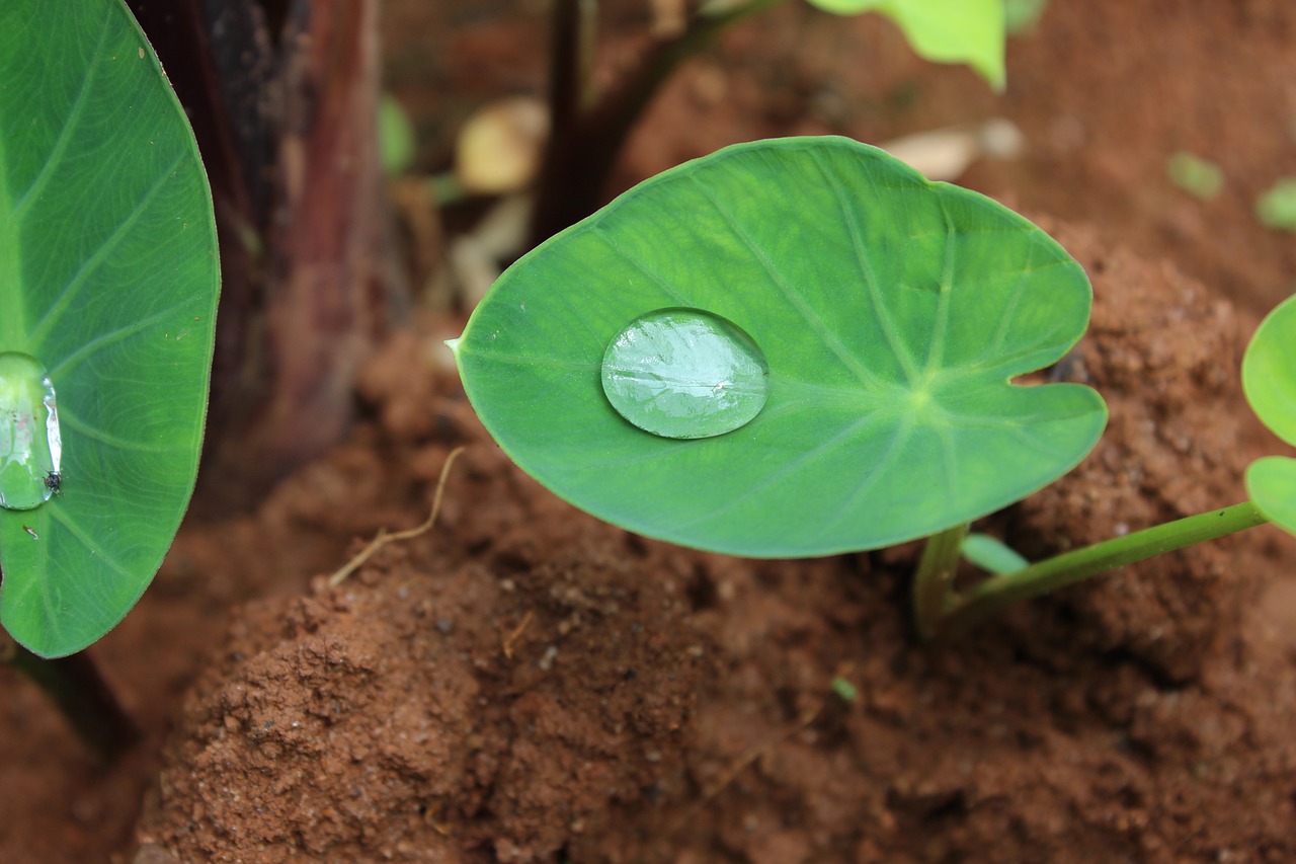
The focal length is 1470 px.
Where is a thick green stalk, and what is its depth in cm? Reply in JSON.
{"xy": [1088, 563], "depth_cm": 18.2}
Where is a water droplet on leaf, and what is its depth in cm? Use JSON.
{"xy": [684, 374], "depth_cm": 16.7}
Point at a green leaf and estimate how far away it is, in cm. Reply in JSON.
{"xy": [831, 340], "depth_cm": 17.2}
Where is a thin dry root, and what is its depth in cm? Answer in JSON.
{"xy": [399, 534], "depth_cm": 20.7}
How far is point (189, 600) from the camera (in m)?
0.241
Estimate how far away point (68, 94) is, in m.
0.172
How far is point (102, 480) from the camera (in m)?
0.172
